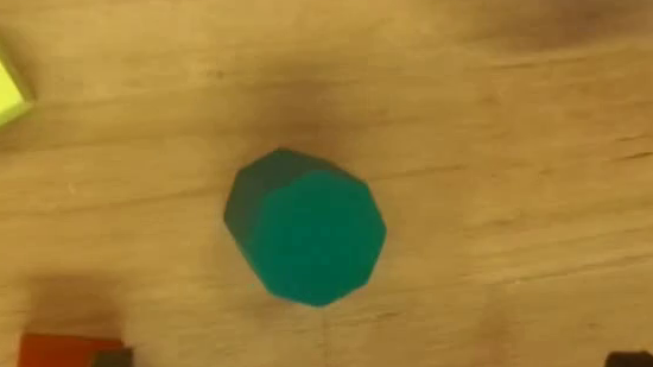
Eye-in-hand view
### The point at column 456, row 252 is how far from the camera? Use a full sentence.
The picture puts the point at column 456, row 252 at a depth of 30 centimetres.

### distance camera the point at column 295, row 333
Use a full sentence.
Measured from the camera, the point at column 295, row 333 is 29 centimetres away.

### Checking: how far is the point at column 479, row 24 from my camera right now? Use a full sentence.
The depth of the point at column 479, row 24 is 28 centimetres.

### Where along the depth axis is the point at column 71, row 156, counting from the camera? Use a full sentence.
The point at column 71, row 156 appears at a camera distance of 25 centimetres.

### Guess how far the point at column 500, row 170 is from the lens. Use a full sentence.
The depth of the point at column 500, row 170 is 29 centimetres.

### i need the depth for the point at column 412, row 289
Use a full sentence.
Along the camera's viewing axis, the point at column 412, row 289 is 29 centimetres out.

